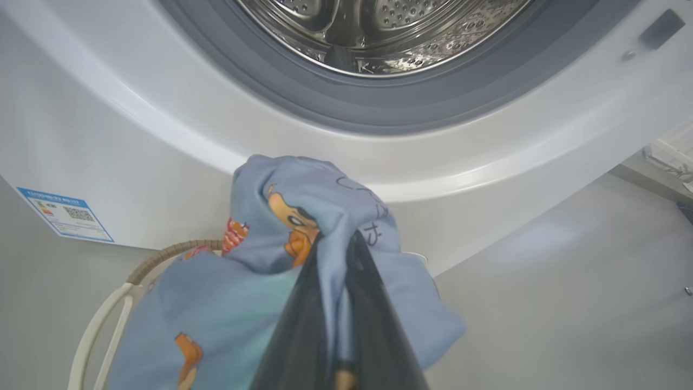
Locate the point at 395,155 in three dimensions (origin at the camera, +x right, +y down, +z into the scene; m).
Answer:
(0.049, -0.029, 0.258)

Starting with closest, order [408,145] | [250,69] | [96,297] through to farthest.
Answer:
[250,69]
[408,145]
[96,297]

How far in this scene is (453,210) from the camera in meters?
0.308

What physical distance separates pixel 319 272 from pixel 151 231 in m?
0.316

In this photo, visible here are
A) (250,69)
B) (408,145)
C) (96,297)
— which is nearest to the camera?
(250,69)

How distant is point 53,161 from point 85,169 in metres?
0.023

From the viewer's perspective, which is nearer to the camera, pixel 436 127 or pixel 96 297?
pixel 436 127

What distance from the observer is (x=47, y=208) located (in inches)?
10.20

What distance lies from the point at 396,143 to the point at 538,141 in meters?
0.133

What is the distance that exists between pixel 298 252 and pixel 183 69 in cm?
16.4

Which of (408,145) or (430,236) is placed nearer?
(408,145)

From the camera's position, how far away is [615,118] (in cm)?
21.5

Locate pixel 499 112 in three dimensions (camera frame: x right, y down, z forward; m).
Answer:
(0.133, -0.063, 0.227)

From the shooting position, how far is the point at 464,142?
0.249m

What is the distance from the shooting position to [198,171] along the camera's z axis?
23.4 cm

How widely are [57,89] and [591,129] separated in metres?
0.411

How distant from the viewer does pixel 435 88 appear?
234 millimetres

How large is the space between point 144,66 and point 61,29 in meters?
0.046

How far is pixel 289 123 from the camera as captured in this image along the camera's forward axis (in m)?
0.225

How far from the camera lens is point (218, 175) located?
0.239 metres

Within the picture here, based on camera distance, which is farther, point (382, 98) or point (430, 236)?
point (430, 236)

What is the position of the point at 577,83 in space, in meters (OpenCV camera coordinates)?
(0.185, -0.082, 0.205)

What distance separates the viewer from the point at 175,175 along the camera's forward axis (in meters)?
0.236
